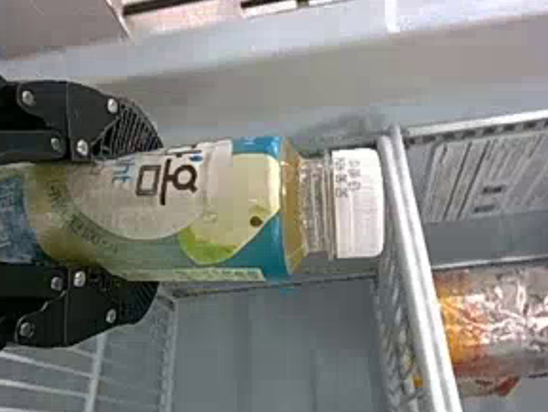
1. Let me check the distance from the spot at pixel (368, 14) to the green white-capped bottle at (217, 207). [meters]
Close to 0.16 metres.
